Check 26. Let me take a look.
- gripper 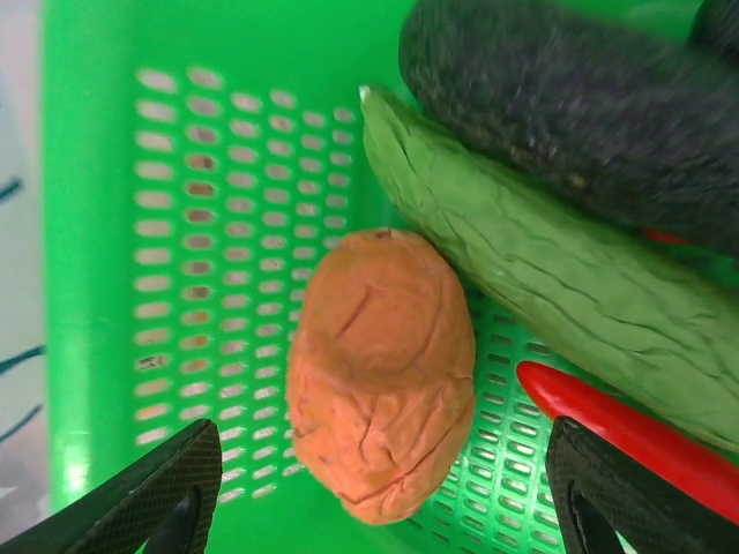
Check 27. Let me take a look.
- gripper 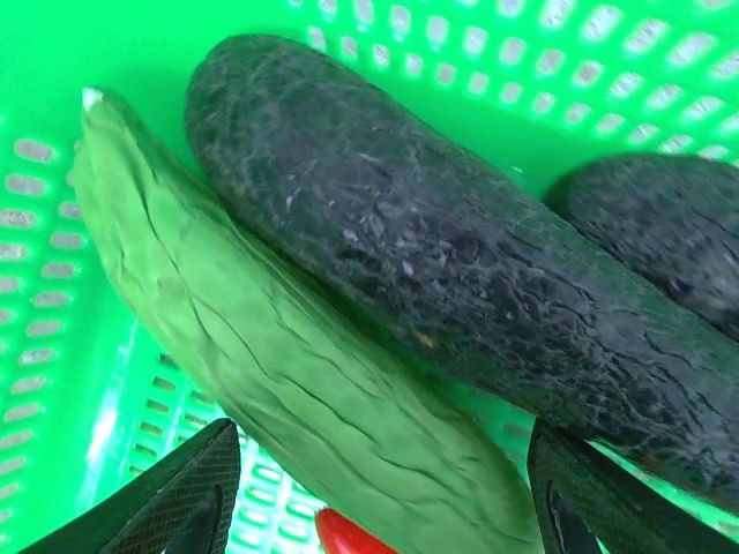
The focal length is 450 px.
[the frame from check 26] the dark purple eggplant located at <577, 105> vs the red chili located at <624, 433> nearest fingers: red chili
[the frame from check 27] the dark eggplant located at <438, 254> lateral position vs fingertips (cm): right 0.9
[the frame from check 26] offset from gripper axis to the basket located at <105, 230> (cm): left 6.8, up 3.5
